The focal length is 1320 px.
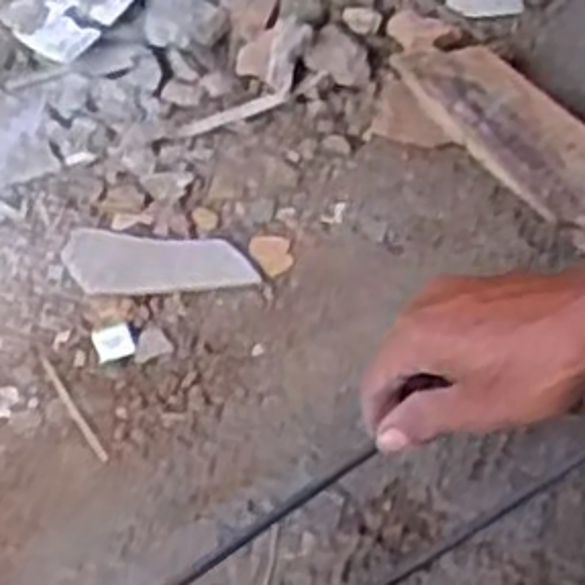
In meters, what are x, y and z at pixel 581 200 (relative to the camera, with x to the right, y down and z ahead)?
(0.184, -0.058, 0.832)

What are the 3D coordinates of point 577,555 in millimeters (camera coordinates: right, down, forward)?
(160, 147, 740)

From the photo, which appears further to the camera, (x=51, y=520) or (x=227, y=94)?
(x=227, y=94)

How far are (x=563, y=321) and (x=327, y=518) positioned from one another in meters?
0.217

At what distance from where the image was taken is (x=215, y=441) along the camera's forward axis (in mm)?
778

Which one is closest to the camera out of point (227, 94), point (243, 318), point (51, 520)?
point (51, 520)

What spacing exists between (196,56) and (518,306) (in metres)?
0.428

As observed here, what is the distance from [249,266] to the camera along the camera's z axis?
85.5cm

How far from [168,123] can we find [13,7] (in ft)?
0.519

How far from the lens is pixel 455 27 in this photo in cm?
98.3

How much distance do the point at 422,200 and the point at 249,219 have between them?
0.395ft

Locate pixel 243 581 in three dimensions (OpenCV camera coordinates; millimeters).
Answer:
(-27, 159, 730)

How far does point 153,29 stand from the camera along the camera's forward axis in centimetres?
95.2

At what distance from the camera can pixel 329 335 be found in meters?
0.818

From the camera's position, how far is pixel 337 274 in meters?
0.850

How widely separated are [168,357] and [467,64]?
0.975 feet

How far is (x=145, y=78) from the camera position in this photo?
94.3 cm

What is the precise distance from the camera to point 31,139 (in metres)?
0.908

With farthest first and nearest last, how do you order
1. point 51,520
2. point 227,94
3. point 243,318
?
point 227,94
point 243,318
point 51,520

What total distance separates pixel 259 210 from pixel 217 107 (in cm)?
10.3

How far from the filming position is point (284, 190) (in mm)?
891

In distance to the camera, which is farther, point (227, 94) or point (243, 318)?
point (227, 94)
